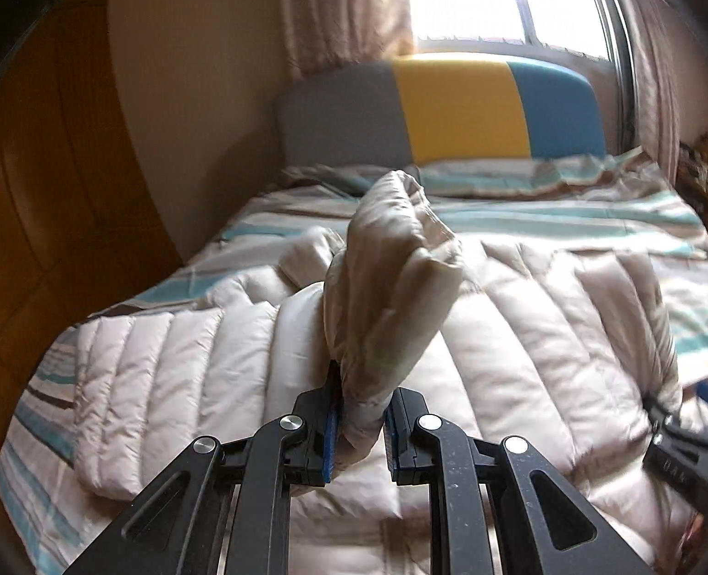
camera-to-striped bed near (589, 213) distance = 42.3 centimetres.
true distance point (378, 421) to the large beige quilted puffer coat near (520, 323) = 14.4 centimetres.
sensor-to-point (583, 186) distance = 57.0 centimetres.
the large beige quilted puffer coat near (520, 323) distance from viewpoint = 17.7 centimetres.
